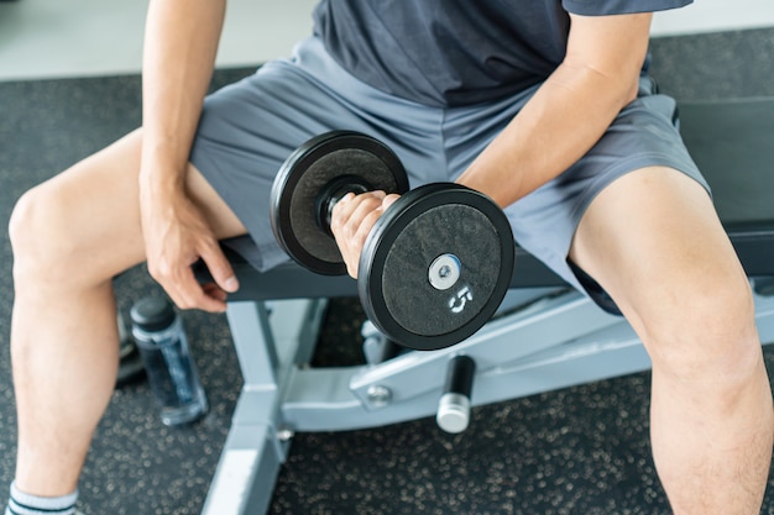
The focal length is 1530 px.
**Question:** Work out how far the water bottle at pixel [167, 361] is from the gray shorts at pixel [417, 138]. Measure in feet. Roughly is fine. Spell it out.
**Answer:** Two feet

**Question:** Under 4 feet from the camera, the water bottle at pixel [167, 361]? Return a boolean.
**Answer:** False

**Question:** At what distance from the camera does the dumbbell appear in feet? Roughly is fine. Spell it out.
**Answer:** Five feet

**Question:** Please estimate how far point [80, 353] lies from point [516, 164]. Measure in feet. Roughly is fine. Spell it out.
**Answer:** Two feet

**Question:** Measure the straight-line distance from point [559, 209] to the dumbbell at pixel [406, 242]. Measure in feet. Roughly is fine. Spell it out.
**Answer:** One foot

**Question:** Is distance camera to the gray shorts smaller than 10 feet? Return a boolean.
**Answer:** True

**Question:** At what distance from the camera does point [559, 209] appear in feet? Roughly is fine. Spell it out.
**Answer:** Five feet

